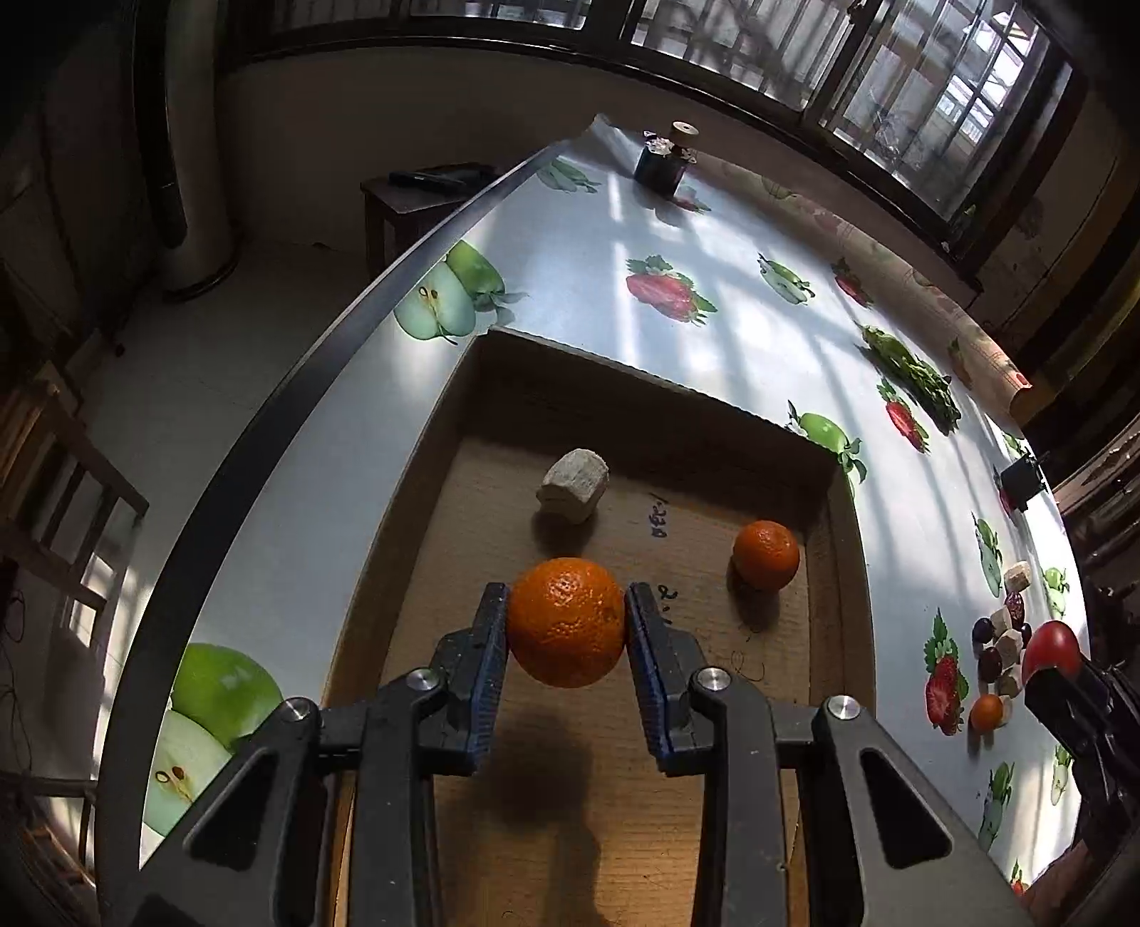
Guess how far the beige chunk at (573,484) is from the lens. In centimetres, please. 17.1 centimetres, roughly.
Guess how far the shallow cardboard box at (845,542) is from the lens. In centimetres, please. 19.2 centimetres, roughly.
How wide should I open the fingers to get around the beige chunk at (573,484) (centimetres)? 2.4 centimetres
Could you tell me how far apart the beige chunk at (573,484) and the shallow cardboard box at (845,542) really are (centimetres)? approx 14.6 centimetres
